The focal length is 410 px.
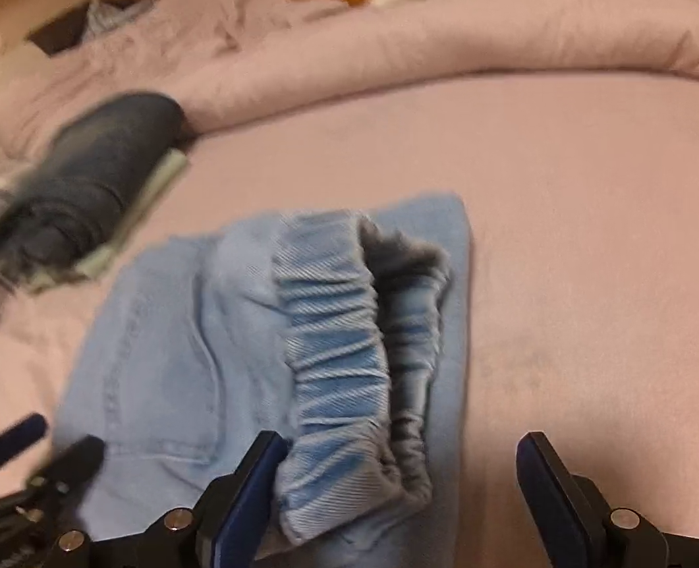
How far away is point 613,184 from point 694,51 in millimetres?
227

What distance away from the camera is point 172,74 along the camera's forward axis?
52.6 centimetres

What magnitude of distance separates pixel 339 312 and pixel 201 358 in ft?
0.30

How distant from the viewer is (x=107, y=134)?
1.148 ft

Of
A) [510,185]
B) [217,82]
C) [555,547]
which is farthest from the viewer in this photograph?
[217,82]

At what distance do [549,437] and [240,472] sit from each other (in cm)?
9.8

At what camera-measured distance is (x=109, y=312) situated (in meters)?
0.22

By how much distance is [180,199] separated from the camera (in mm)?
369

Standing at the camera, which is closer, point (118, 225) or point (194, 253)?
point (194, 253)

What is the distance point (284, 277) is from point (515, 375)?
3.55 inches

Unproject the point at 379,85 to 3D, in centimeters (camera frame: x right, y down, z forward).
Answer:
(2.4, -19.4, 36.4)

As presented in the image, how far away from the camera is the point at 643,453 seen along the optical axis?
0.10 m

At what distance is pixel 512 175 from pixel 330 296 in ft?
0.53

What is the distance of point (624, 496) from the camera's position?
0.09 metres

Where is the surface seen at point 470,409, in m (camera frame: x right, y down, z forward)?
(0.043, 0.045, 0.136)

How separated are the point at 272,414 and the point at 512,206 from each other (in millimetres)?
157

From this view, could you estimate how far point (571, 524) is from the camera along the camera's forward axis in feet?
0.20

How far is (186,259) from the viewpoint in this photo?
0.21m

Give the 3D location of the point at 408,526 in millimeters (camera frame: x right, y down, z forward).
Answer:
(16, 71, 104)

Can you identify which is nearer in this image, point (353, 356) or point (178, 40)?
point (353, 356)

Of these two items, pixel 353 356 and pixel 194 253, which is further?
pixel 194 253

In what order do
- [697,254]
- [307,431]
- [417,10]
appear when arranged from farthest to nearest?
[417,10] → [697,254] → [307,431]

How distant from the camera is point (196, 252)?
0.21 meters
